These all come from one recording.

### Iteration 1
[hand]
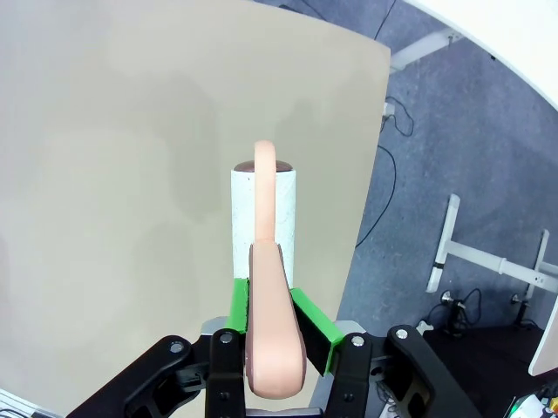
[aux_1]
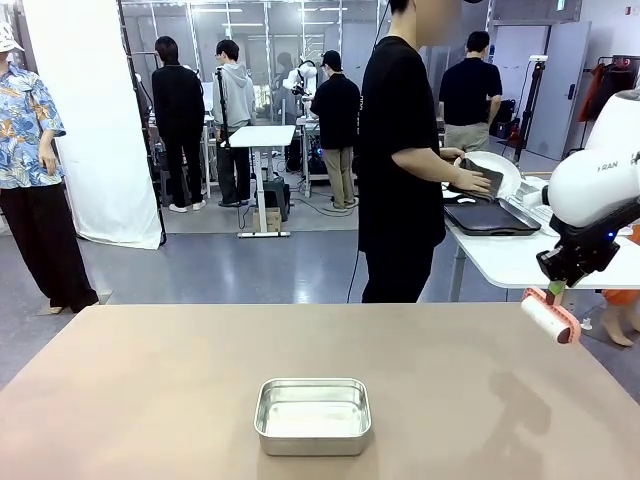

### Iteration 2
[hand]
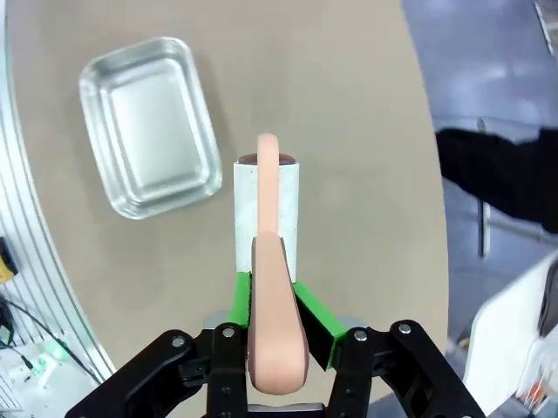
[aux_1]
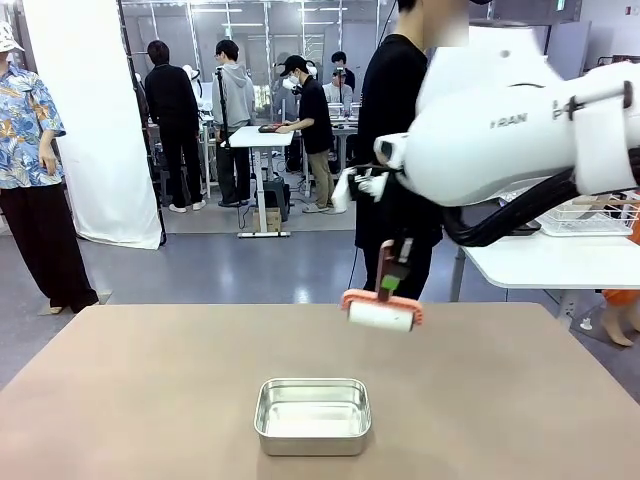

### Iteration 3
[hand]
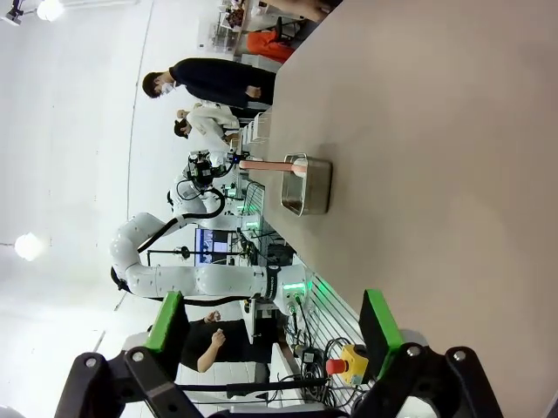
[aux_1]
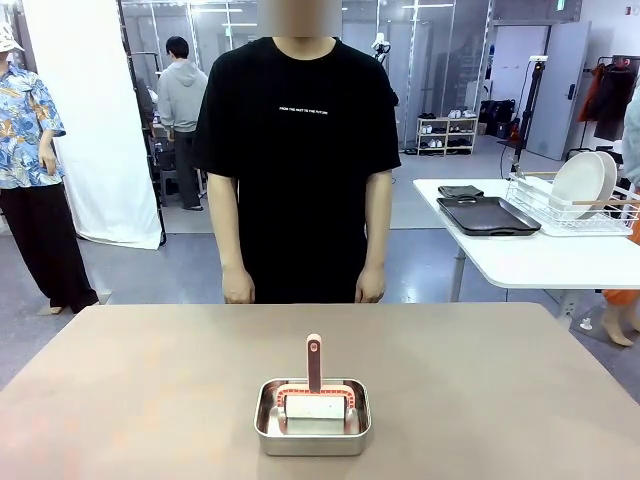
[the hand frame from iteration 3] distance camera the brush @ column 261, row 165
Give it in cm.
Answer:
The camera is 65.3 cm from the brush @ column 261, row 165.
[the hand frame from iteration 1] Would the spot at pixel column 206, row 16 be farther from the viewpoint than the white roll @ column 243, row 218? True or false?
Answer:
true
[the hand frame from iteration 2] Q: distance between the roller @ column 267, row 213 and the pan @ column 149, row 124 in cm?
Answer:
Around 26.1 cm.
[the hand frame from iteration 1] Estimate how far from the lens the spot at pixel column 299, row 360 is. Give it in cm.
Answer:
It's about 9.9 cm away.
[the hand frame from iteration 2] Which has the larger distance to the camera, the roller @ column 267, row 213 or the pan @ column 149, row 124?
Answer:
The farther one is the pan.
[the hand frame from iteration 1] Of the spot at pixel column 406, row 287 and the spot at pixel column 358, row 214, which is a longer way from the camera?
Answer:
The spot at pixel column 406, row 287, it's more distant.
